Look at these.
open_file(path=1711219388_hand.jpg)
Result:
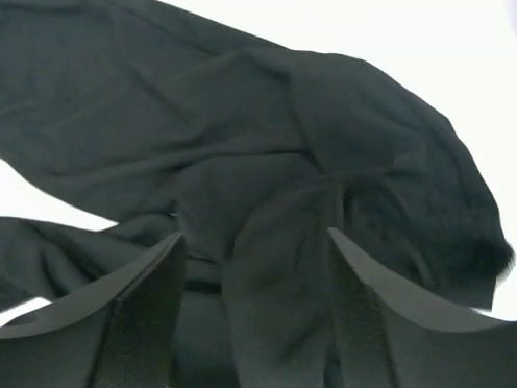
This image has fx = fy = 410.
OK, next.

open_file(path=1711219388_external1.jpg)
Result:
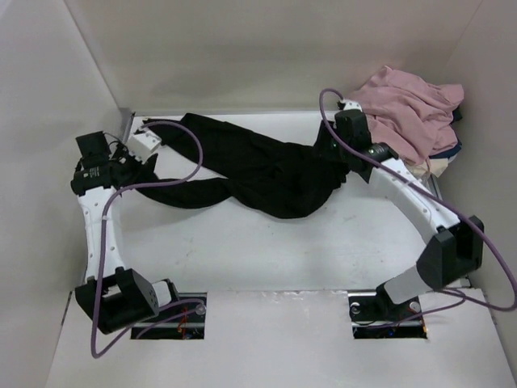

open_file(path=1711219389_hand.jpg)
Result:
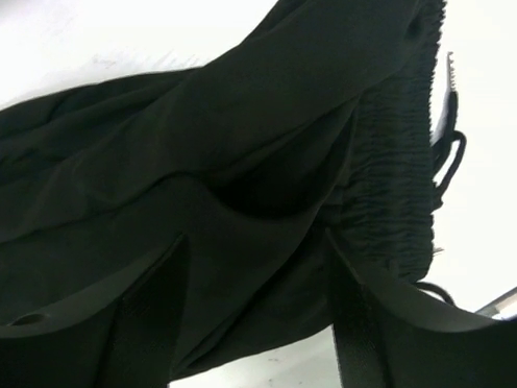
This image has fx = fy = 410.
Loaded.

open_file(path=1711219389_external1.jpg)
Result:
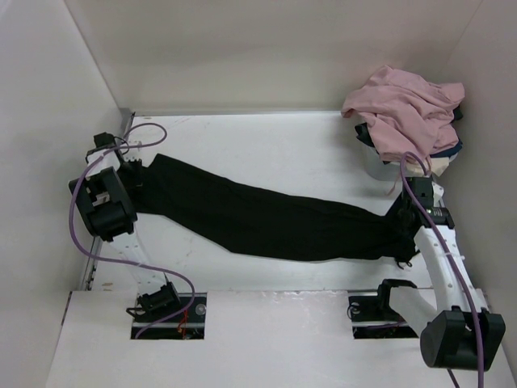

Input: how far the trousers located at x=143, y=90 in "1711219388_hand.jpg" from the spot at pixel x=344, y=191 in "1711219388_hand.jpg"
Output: 220 millimetres
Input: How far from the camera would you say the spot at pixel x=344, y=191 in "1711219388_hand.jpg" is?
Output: 329 millimetres
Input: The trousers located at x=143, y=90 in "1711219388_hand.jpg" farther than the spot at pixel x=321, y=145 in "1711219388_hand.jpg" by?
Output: 65 millimetres
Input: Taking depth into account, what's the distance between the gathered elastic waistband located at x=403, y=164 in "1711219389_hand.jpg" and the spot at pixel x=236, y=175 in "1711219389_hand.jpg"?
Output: 77 millimetres
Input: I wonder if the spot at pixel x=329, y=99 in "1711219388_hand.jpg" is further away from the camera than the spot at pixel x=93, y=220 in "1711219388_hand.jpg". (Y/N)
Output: N
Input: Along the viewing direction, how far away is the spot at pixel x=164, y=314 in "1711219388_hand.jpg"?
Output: 120 millimetres
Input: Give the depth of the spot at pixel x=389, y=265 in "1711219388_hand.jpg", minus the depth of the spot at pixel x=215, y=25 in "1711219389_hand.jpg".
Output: 105 millimetres
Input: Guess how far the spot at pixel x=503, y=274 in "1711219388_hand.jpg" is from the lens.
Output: 302 millimetres
